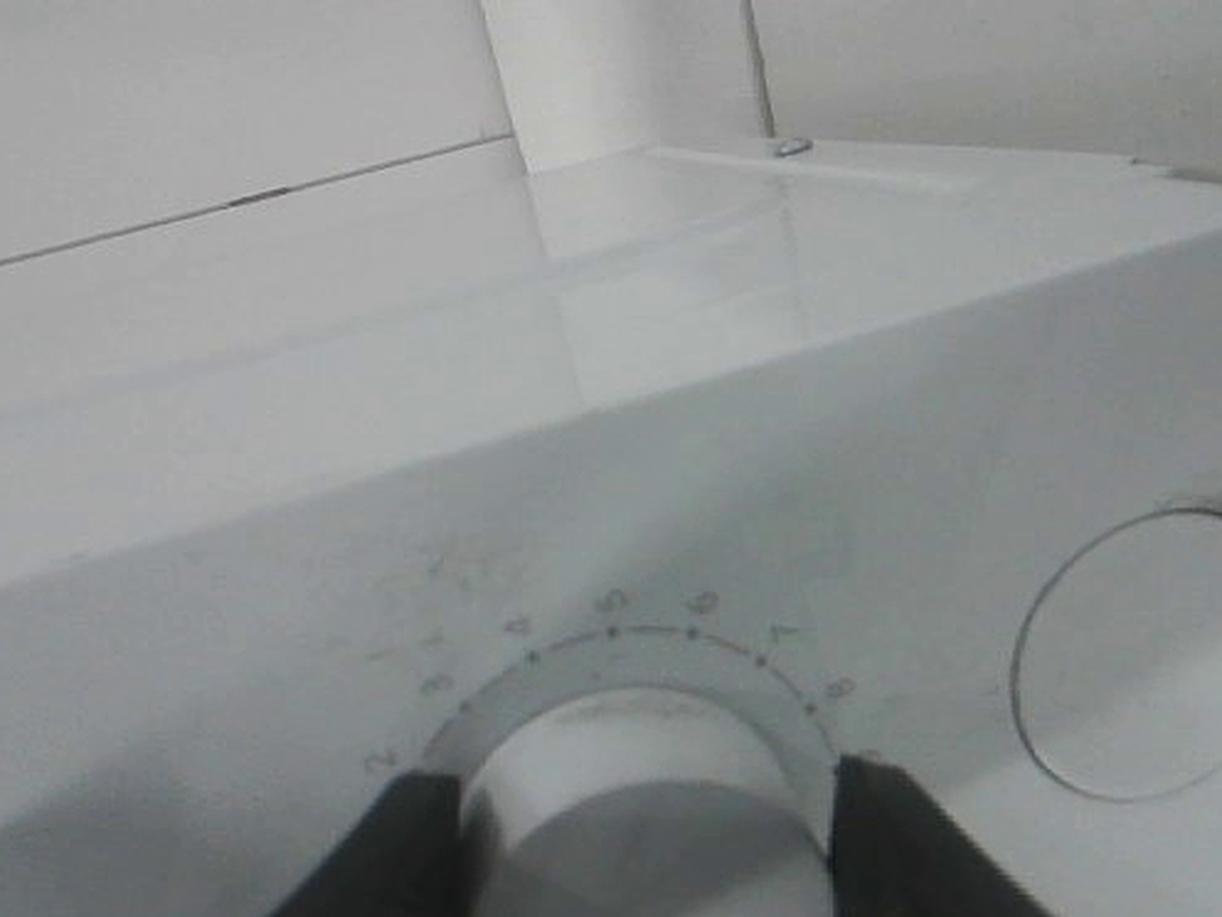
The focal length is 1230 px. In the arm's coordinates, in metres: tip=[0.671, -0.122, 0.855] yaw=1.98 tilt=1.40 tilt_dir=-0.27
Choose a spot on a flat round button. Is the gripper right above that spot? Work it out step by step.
Flat round button: pixel (1156, 652)
Spot straight below the gripper: (642, 863)
Error right in the image ≈ -0.009 m, ignoring height (the point only appears right of the landing spot because of the viewpoint)
Error up in the image ≈ -0.010 m, ignoring height (the point only appears above the landing spot because of the viewpoint)
Image right, in the arm's axes = (cos(yaw), sin(yaw)) = (cos(1.98), sin(1.98)) = (-0.398, 0.917)
Image up, in the arm's axes = (-sin(yaw), cos(yaw)) = (-0.917, -0.398)
Move = error right · image right + error up · image up = -0.009 · (-0.398, 0.917) + (-0.010) · (-0.917, -0.398) = (0.013, -0.004) m
Target = tip + move = (0.671, -0.122) + (0.013, -0.004) = (0.684, -0.126) m
Distance to move = √(0.013² + (-0.004)²) = 0.014 m
Lined up (within 0.02 m)? 0.014 < 0.02, so yes
